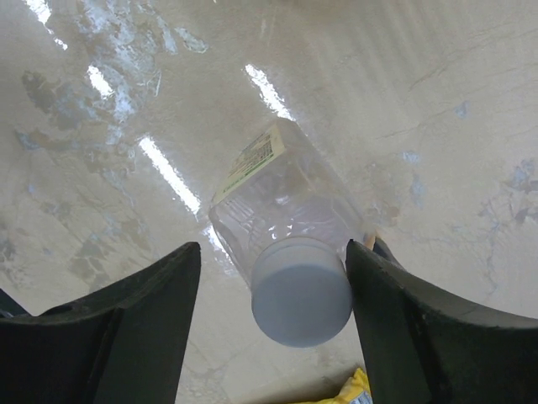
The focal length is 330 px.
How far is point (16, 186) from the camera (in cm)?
33.1
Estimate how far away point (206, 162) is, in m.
0.34
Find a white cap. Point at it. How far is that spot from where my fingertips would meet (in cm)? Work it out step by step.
Where the fingertips would meet: pixel (272, 247), depth ~ 14.9 cm
White cap: pixel (301, 291), depth ~ 12.8 cm
Ahead = object depth - fingertip depth = 12.8 - 14.9 = -2.1 cm
Right of the fingertips ~ 1.1 cm
Down from the fingertips ~ 1.5 cm
Total distance = sqrt(ahead**2 + right**2 + down**2) = sqrt((-2.1)**2 + 1.1**2 + 1.5**2) = 2.8 cm
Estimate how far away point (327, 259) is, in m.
0.13
